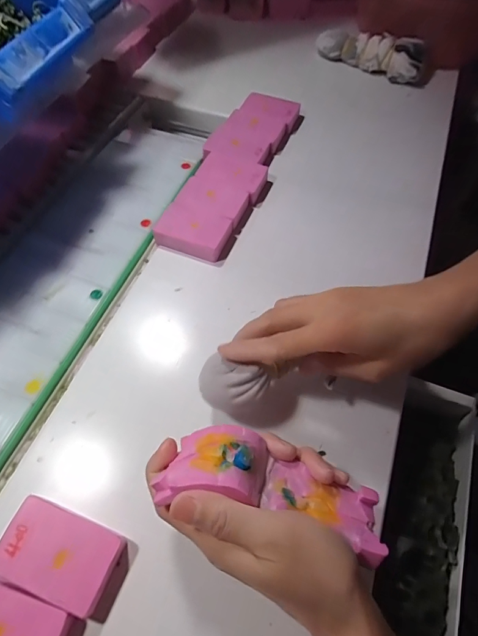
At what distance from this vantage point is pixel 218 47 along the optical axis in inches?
23.71

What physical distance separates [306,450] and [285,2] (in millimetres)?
673

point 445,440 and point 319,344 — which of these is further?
point 445,440

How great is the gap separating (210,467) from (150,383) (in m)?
0.607

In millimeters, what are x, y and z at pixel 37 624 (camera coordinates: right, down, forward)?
(-115, 175, 205)

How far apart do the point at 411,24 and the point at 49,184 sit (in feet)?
1.624

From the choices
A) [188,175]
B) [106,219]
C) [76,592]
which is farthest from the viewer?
[188,175]

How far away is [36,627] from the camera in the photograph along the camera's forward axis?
205 millimetres

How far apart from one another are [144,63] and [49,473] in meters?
0.672

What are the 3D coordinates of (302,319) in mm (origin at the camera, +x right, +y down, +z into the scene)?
(40, 1, 241)

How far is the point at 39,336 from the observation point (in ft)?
1.015

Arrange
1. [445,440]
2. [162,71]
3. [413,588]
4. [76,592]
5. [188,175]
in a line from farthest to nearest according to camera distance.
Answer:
[162,71] > [188,175] > [445,440] > [413,588] > [76,592]

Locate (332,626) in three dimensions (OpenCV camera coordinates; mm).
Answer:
(44, 144, 172)

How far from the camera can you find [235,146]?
430 millimetres

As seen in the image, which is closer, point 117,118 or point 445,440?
point 445,440

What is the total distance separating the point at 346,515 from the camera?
0.213 meters

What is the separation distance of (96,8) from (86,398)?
1.938ft

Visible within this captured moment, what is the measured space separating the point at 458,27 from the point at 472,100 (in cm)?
9.8

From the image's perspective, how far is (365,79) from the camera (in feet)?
1.719

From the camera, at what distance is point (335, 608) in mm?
171

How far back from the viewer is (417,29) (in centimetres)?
50.7

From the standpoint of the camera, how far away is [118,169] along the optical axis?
1.389 ft

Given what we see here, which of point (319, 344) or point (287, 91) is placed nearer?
point (319, 344)
